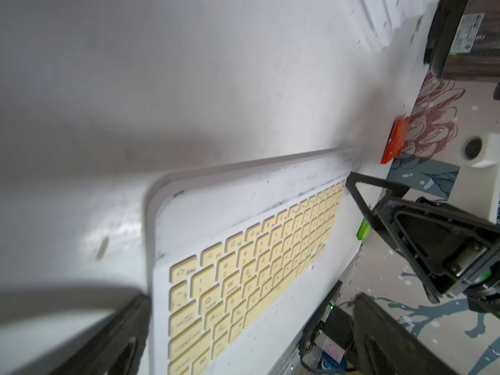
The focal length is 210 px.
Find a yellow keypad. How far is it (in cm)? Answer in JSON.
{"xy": [225, 288], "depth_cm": 13.0}
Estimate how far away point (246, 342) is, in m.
0.20
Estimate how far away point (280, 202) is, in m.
0.15
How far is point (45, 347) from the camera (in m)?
0.07
